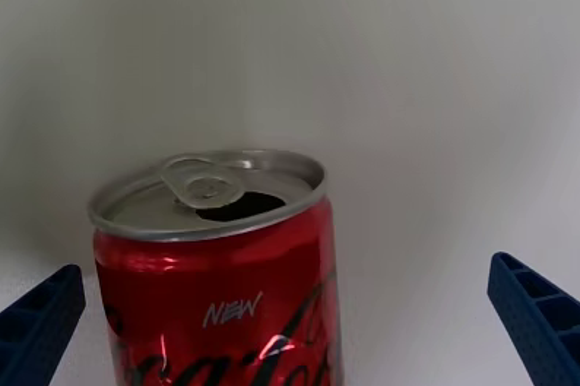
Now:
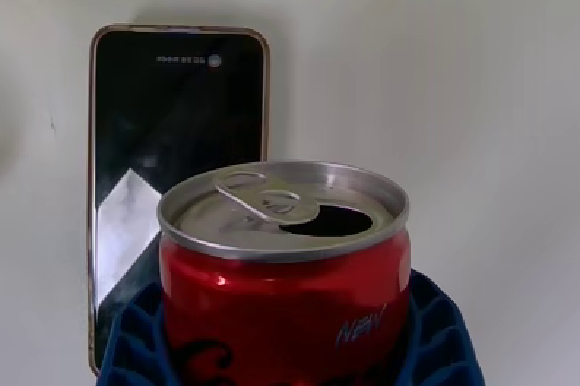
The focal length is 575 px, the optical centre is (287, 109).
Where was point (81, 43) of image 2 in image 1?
out of view
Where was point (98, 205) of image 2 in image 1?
out of view
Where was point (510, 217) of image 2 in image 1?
[382, 253]
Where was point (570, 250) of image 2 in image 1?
[482, 277]
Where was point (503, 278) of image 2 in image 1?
[386, 351]
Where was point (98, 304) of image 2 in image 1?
out of view
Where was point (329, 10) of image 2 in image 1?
out of view
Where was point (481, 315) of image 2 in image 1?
out of view
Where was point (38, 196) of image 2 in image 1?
out of view
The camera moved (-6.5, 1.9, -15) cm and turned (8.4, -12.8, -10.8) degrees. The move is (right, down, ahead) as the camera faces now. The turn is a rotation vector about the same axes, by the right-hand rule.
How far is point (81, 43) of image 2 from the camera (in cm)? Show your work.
Same point in image 1: out of view, so can't triangulate
Depth ≈ 29.1 cm
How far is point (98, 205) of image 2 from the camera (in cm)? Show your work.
Same point in image 1: out of view, so can't triangulate
Depth ≈ 25.8 cm
